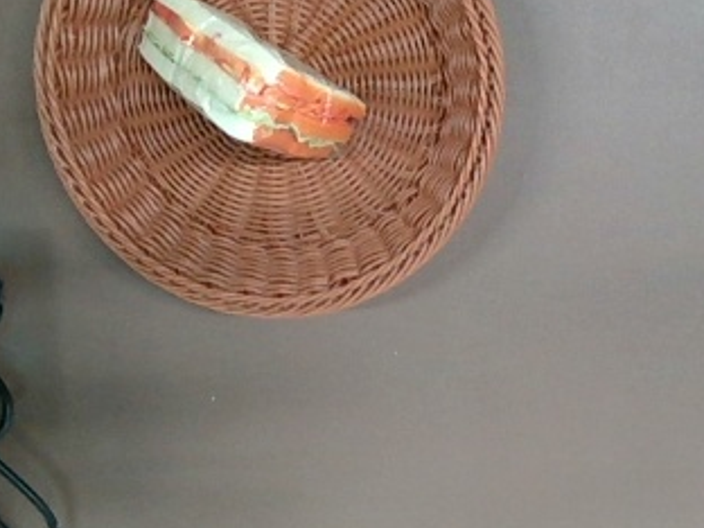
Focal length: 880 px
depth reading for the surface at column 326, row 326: 64 centimetres.
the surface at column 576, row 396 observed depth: 64 centimetres.
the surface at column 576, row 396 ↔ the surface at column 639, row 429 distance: 6 centimetres.
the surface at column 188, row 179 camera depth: 61 centimetres.
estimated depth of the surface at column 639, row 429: 64 centimetres.
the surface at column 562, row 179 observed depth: 61 centimetres.
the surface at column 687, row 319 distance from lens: 62 centimetres.
